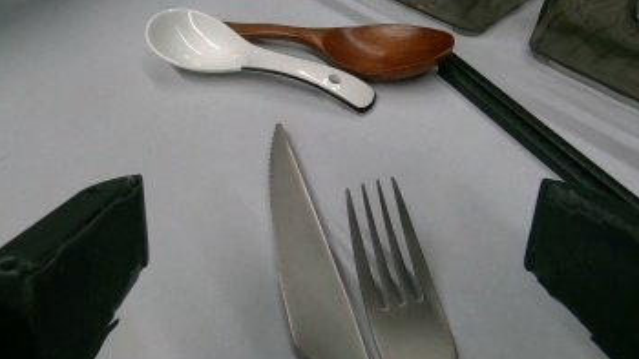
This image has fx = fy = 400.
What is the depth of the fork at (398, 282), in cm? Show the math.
Actual span ≈ 2.3 cm
Edge pixels: (364, 295), (428, 272)
Span in pixels = √((428 - 364)² + (295 - 272)²) = 68 px
Distance from the camera = focal length × actual span / span in pixels = 400 × 2.3 / 68 = 13.5 cm
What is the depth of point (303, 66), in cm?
19.4
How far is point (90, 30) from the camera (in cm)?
27.7
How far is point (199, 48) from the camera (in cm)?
22.2
